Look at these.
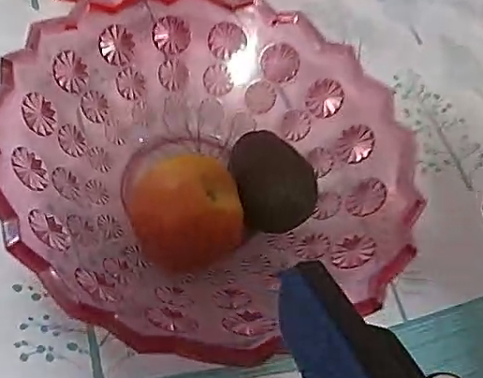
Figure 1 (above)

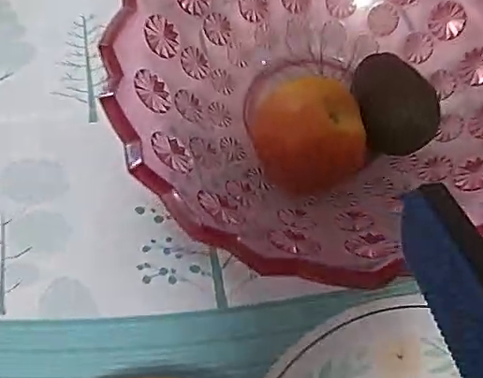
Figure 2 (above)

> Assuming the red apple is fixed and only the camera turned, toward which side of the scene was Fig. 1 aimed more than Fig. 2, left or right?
Right.
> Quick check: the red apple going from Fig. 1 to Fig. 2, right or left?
Right.
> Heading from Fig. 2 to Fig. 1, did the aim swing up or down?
Up.
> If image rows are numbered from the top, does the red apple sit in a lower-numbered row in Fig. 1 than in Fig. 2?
No.
